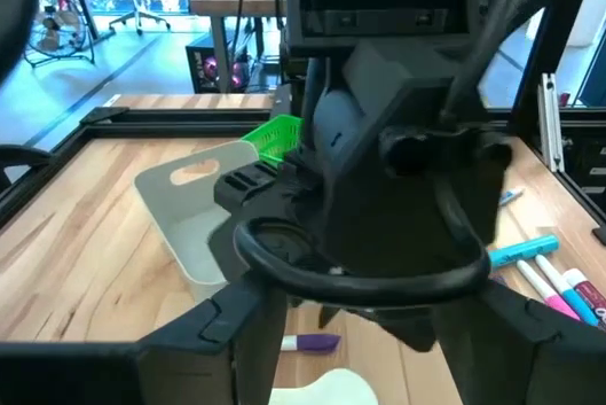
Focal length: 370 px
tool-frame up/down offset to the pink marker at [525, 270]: Down by 136 mm.
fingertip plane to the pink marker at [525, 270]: 239 mm.
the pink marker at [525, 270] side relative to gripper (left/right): Right.
